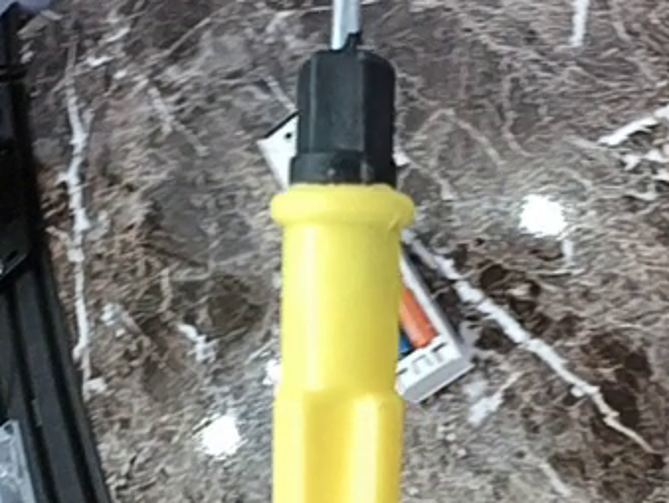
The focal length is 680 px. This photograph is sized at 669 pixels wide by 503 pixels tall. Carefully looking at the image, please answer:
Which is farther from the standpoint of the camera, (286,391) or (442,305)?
(442,305)

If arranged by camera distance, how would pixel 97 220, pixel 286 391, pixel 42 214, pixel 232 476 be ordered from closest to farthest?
pixel 286 391, pixel 232 476, pixel 97 220, pixel 42 214

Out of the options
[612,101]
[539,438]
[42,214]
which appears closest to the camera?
[539,438]

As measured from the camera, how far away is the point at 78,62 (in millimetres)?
483

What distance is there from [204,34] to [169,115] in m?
0.06

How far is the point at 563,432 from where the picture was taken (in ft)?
0.81

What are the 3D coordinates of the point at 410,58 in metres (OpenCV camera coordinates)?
(0.039, -0.100, 0.341)

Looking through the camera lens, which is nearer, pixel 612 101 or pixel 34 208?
pixel 612 101

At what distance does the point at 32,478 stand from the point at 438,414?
247 mm

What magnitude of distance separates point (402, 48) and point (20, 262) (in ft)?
0.91

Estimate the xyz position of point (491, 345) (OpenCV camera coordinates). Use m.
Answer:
(0.065, 0.039, 0.272)

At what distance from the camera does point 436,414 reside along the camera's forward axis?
0.892ft

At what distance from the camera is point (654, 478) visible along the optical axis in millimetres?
225

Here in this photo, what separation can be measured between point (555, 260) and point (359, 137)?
0.686ft

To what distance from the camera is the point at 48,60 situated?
1.666 ft

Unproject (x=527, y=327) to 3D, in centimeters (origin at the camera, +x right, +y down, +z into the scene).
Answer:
(7.8, 3.1, 26.8)

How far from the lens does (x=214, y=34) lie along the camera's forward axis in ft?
1.38

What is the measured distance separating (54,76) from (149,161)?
164mm

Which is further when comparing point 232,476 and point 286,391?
point 232,476

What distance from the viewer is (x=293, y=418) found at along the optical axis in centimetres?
8.1

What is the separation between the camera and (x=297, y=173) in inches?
3.32

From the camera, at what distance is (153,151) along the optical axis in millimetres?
404

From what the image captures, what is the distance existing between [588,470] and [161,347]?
0.22 meters
